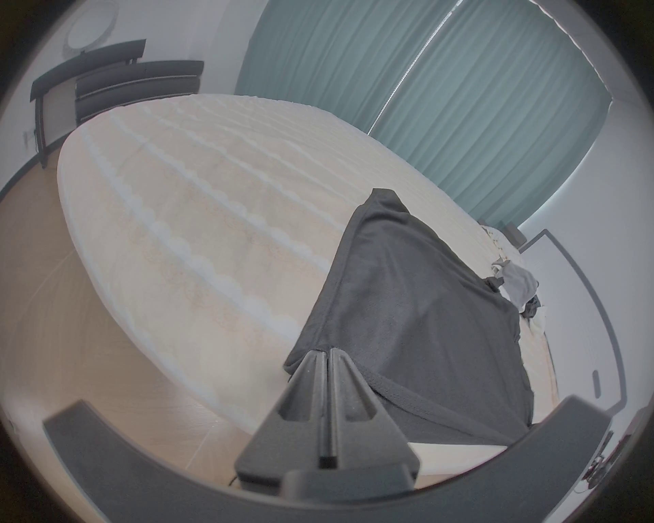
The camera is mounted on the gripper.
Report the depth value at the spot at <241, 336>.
11.1 cm
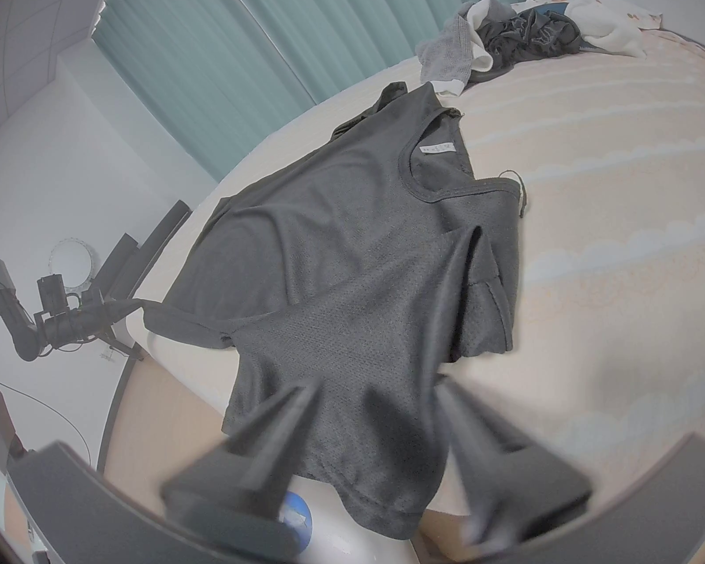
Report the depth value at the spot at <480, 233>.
12.1 cm
